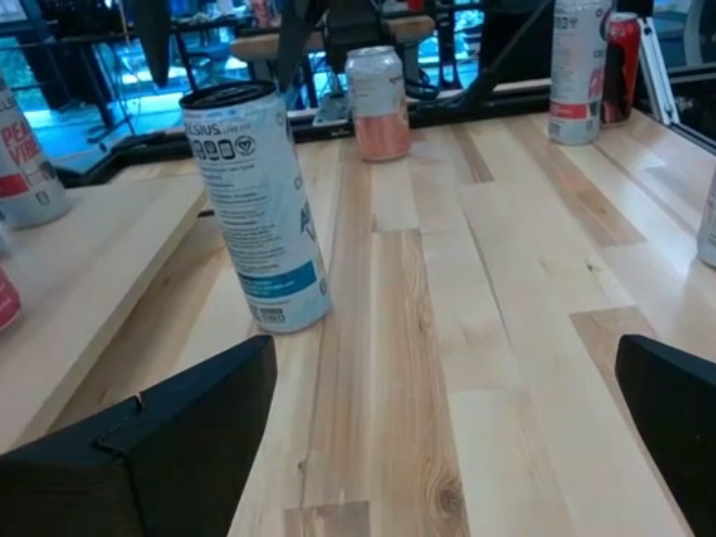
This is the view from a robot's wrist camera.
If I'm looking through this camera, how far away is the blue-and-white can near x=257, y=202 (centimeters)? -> 28.0 centimeters
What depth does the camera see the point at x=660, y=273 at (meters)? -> 0.321 meters
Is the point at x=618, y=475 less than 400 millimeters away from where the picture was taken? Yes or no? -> Yes
